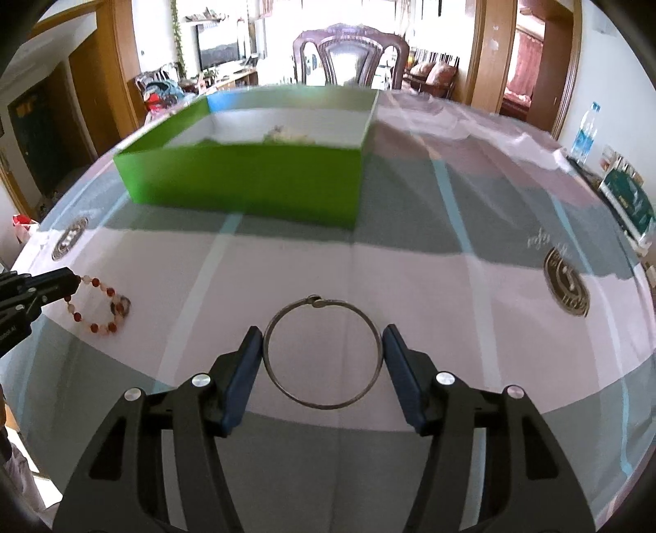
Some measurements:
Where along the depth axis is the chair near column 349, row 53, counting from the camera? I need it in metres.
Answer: 0.702 m
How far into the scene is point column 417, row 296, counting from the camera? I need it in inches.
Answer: 6.5 in
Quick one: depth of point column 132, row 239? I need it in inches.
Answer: 8.1 in
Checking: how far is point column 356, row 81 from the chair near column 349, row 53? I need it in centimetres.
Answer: 12.5 cm
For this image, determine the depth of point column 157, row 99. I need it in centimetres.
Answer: 189.7 cm
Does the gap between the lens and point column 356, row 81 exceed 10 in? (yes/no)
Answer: Yes
